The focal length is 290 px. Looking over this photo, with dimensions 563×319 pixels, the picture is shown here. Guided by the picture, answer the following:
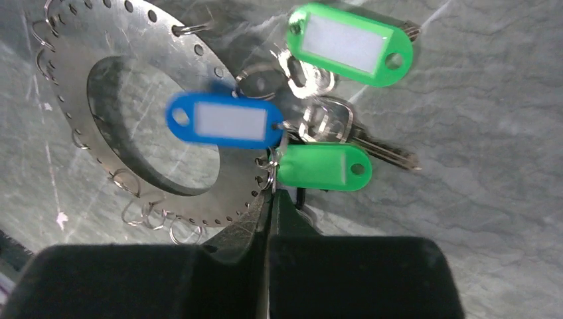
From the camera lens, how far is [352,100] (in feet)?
0.395

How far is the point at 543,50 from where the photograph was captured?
9.0 cm

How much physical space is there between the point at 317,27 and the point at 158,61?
8.4 centimetres

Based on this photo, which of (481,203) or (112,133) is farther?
(112,133)

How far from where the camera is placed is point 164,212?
200mm

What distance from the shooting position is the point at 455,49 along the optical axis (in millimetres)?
99

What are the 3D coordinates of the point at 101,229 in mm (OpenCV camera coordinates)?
(-168, 65, 259)

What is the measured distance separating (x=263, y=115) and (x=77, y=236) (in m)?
0.275

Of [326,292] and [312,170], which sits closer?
[326,292]

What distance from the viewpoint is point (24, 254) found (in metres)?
0.373

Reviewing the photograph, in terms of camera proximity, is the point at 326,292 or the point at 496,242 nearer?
the point at 326,292

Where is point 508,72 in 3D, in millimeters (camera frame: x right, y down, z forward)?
(75, -29, 96)

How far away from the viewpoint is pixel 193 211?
0.613ft

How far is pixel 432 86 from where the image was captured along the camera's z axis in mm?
107

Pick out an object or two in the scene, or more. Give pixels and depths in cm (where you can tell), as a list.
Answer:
- keyring [86, 73]
- keys [326, 123]: 12.9 cm
- blue tag [224, 121]: 12.5 cm

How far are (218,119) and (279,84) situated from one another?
32 mm

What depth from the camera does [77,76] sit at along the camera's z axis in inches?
6.68

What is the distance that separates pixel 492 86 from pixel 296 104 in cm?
7.4
